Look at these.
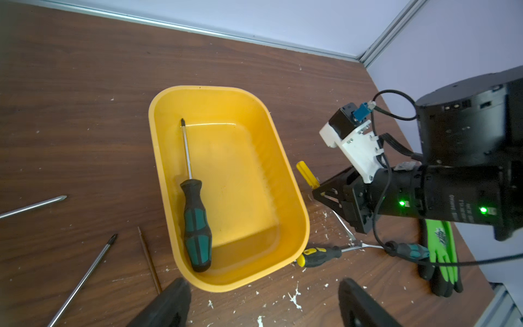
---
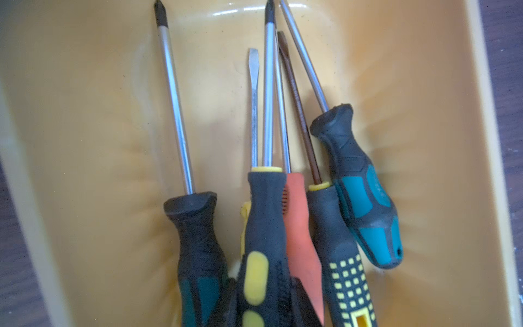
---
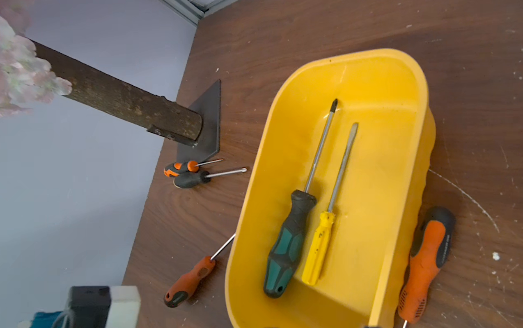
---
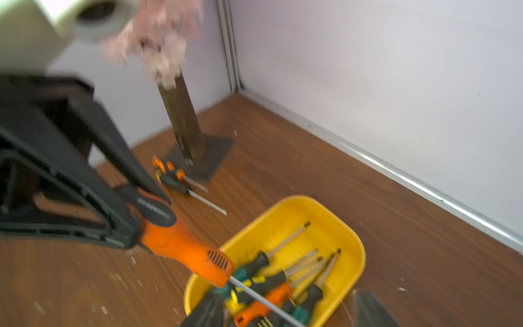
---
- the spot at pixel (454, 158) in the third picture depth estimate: 209 mm
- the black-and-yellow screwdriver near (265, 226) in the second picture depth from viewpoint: 87 mm
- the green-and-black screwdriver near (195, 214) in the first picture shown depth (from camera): 226 mm
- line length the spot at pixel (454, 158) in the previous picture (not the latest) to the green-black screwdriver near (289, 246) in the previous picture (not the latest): 171 mm
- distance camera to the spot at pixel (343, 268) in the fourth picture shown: 405 mm
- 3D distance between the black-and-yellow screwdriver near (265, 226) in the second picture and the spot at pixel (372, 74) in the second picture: 106 mm
